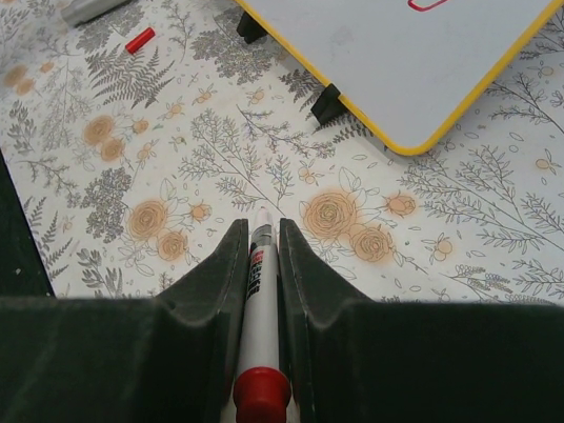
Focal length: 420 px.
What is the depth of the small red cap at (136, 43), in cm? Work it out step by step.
Physical span ≈ 4.1 cm
Edges: (127, 51), (153, 31)
Apparent span = √((153 − 127)² + (51 − 31)²) = 33 px
Depth = focal length × physical span ÷ apparent span = 420 × 4.1 ÷ 33 = 52.2 cm
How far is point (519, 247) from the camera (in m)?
0.282
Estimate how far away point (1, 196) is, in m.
0.469
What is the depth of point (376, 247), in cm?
31.2
